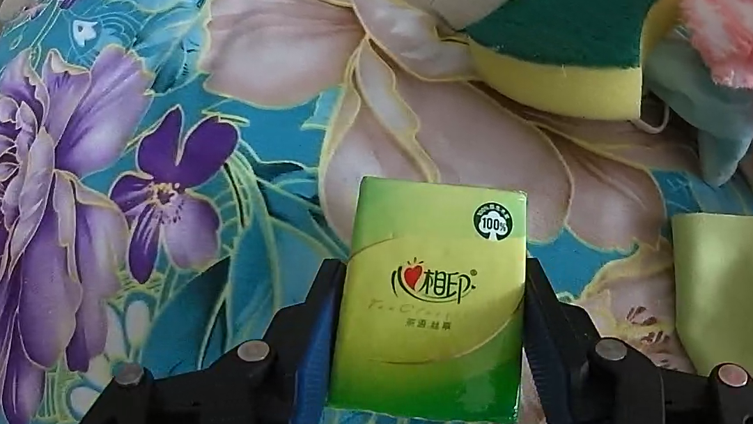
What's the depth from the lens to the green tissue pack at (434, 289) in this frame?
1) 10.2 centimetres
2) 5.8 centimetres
1
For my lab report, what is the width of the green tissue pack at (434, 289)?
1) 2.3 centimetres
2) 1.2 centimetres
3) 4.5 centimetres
3
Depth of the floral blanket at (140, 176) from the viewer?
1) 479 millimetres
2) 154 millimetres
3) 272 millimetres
2
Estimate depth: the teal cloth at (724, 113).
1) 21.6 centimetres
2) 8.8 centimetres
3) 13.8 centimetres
3
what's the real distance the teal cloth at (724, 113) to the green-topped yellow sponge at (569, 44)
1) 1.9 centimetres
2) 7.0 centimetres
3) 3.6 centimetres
2
